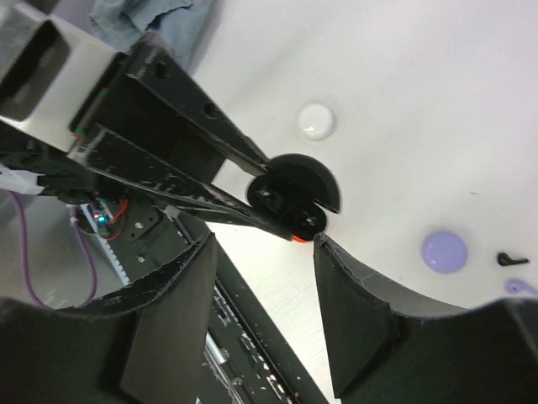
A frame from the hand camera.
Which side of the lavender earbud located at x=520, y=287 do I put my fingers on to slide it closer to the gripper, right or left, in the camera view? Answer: Right.
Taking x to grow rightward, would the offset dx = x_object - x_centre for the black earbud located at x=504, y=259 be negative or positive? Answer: Positive.
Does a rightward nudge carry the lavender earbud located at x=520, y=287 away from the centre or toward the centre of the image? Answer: Away from the centre.
